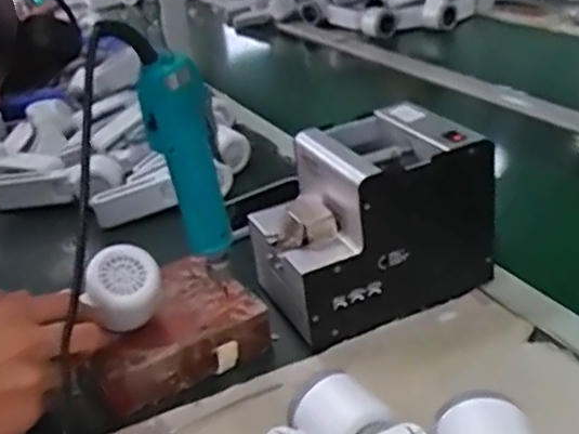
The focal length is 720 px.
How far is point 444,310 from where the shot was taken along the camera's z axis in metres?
0.622

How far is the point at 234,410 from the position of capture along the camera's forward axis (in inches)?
21.13

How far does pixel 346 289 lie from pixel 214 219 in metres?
0.124

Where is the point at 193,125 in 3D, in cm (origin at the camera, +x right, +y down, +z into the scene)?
(-6.5, -6.2, 48.6)

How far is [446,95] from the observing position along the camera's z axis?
1.626 m

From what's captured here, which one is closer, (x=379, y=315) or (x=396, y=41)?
(x=379, y=315)

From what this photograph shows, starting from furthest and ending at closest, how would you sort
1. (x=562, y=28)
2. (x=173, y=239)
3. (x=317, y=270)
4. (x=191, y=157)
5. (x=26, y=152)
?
(x=562, y=28)
(x=26, y=152)
(x=173, y=239)
(x=317, y=270)
(x=191, y=157)

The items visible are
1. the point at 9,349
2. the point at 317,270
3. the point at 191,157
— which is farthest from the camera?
the point at 317,270

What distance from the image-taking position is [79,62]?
1.035m

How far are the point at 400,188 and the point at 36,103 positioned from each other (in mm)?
663

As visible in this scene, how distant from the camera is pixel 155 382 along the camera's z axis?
0.548 metres

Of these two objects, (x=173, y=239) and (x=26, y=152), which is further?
(x=26, y=152)

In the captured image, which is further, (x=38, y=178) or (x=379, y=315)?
(x=38, y=178)

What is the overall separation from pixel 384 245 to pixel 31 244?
477 mm

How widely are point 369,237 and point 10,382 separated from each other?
0.930 feet

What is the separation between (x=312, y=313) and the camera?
22.61 inches

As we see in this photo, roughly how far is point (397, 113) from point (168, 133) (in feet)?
0.778

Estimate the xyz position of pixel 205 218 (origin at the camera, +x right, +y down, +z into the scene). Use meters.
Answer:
(-0.063, 0.001, 0.530)

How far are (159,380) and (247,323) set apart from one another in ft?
0.273

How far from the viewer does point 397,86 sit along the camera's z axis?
1.558 meters

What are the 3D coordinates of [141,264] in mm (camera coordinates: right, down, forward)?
(-116, 37, 555)

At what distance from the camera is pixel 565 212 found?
1.471 metres

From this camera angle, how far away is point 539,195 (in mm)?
1584
